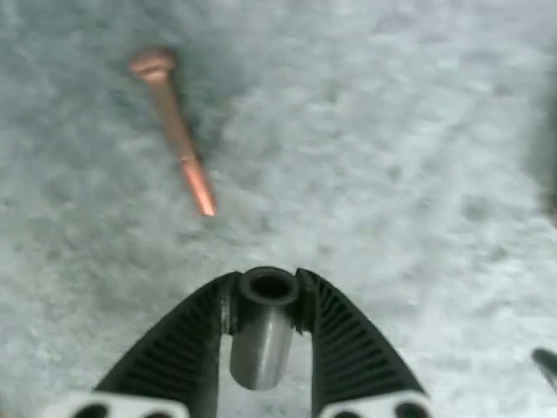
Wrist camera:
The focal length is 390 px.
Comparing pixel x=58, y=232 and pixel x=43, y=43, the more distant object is pixel x=58, y=232.
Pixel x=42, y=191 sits 186 mm from the camera.
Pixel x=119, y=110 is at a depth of 172 mm.
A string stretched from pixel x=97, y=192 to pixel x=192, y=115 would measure 60 mm.
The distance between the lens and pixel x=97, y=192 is 186 mm.
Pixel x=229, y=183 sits 182 mm from the camera.
